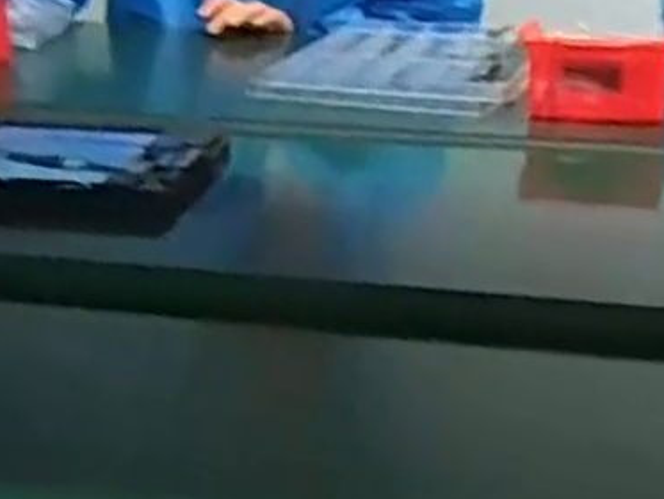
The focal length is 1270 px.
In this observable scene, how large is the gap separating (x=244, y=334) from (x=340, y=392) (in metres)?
0.145

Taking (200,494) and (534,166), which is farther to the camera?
(200,494)

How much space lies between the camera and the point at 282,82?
3.808ft

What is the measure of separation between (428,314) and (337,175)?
14.57 inches

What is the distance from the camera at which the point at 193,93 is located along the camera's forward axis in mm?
1443

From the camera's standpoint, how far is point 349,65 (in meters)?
1.207

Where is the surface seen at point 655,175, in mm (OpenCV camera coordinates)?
(276, -63, 1066)

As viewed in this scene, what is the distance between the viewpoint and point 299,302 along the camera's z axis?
1283 mm

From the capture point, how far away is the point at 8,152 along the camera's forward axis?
3.117 feet

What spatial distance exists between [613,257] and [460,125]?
1.395 feet

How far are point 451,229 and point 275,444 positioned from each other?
1.098ft

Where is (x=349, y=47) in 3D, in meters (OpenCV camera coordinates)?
(0.018, -0.203, 1.269)

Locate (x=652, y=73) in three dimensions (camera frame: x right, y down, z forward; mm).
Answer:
(262, -143, 1020)

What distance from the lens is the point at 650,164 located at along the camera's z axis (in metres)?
1.062

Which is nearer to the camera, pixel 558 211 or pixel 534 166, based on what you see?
pixel 534 166

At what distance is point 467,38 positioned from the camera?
4.237 ft

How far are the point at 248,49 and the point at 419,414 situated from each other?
17.60 inches

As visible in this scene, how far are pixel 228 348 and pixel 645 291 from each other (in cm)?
46.8

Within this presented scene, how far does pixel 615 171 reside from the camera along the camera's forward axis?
3.497ft

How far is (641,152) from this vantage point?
105.7cm
